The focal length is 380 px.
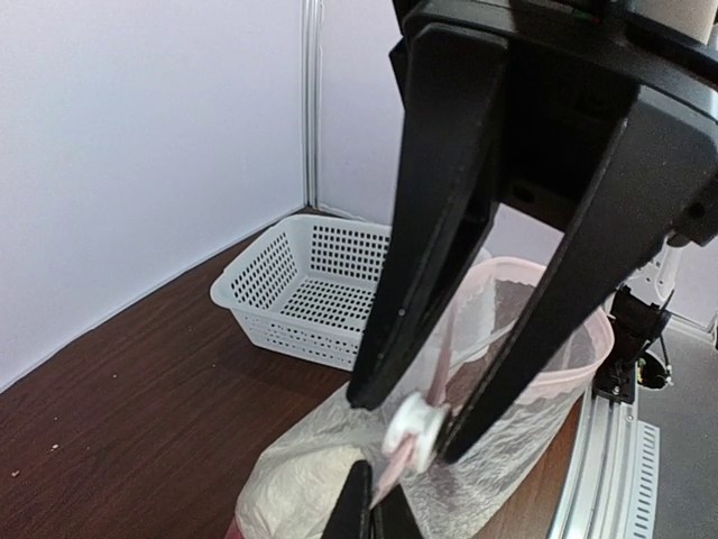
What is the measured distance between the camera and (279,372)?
0.485 m

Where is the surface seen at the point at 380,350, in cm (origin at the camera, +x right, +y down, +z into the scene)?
(0.2, 1.4, 7.3)

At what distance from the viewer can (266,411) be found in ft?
1.411

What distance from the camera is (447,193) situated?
0.064 m

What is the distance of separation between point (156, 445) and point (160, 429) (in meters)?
0.023

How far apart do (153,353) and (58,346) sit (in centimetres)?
19.8

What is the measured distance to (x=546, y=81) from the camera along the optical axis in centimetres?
6.3

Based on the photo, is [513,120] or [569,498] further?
[569,498]

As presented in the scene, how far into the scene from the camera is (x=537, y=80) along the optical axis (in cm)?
6.4

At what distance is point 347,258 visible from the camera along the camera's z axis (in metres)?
0.639

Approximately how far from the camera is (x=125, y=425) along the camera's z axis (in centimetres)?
38.5

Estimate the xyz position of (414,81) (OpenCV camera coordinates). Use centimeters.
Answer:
(0.9, -3.8, 6.4)

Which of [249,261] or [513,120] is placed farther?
[249,261]

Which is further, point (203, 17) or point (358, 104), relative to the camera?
point (358, 104)

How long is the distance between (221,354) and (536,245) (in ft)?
2.000

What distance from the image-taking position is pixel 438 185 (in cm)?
6.5

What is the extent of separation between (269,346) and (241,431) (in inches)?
5.22

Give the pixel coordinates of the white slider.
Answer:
(414,429)
